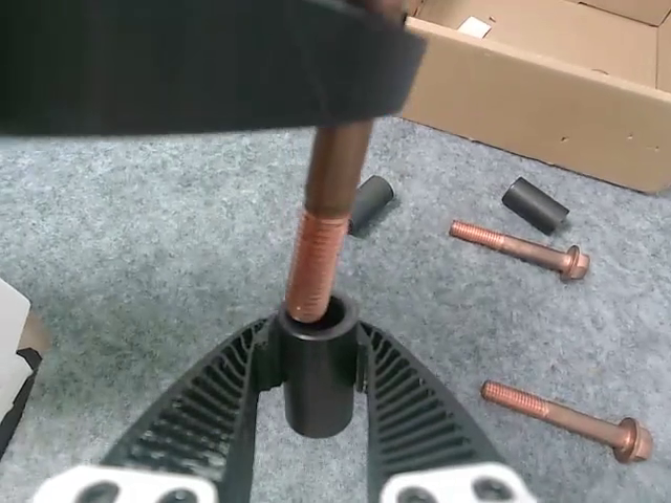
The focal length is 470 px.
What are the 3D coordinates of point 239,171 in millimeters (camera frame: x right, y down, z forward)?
(-63, -48, 282)

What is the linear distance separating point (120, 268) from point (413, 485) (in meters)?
0.214

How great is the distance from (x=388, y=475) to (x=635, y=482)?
0.657 ft

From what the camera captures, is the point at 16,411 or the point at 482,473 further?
the point at 16,411

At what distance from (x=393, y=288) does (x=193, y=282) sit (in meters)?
0.105

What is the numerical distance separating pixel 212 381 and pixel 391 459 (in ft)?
0.127

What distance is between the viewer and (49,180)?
26.5 centimetres

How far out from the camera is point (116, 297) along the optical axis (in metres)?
0.237

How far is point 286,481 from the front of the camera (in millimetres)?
205

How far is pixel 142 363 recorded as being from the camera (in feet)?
0.733

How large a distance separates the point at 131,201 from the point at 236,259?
69 mm

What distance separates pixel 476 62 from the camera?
26.1 centimetres

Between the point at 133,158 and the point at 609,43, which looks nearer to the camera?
the point at 133,158

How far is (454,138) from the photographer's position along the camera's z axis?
12.19 inches

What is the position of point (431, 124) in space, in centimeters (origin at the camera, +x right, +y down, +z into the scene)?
(5.6, -8.3, 30.9)

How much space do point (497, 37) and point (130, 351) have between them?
1.082ft

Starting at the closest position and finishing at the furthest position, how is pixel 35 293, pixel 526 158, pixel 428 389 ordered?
pixel 428 389, pixel 35 293, pixel 526 158

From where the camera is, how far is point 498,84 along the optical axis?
268 mm

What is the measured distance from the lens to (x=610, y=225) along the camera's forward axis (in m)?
0.286

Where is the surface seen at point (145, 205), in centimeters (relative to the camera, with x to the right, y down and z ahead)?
(-11.1, -2.6, 26.4)

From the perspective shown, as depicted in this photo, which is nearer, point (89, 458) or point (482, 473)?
point (482, 473)

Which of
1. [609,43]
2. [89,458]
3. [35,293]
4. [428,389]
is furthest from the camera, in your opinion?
[609,43]

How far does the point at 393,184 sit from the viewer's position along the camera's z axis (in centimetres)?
28.6
